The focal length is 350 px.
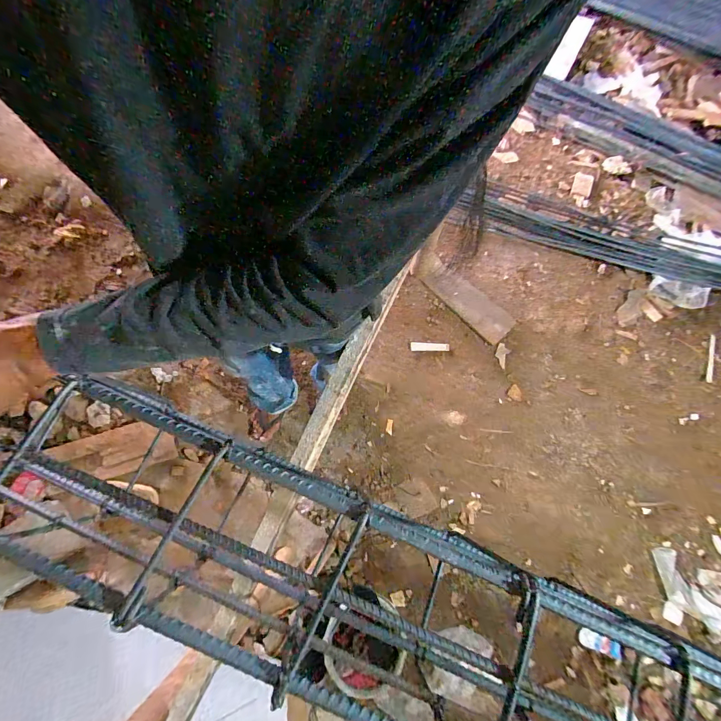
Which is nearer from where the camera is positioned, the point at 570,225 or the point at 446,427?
the point at 446,427

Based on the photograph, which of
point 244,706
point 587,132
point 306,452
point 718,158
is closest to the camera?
point 306,452

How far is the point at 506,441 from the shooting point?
124.8 cm

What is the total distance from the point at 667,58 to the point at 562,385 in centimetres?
168.2

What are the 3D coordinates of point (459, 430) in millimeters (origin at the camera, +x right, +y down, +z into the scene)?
(352, 249, 1249)

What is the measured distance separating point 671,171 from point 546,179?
46.6 cm

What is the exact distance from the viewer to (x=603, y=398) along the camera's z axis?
117.2 centimetres

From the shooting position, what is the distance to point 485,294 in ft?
4.43

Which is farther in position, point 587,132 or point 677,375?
point 587,132

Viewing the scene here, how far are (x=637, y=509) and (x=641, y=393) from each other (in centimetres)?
38.4

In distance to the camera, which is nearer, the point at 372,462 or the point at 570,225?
the point at 372,462

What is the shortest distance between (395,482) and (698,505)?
1026mm

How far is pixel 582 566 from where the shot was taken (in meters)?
1.19

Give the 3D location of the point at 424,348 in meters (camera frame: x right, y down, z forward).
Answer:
(0.243, -0.045, 1.327)

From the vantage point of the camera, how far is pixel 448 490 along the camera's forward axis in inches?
47.86

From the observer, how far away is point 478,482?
1236 mm

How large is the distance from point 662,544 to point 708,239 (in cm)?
110.5

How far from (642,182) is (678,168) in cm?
11.4

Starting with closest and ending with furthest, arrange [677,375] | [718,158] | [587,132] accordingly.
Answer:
[677,375] → [718,158] → [587,132]

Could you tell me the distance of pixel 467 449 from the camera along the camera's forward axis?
124.5 centimetres

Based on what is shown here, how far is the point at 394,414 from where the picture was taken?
1301mm

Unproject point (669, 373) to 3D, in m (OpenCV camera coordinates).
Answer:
(1.004, 0.042, 1.136)

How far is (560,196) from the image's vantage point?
4.897ft
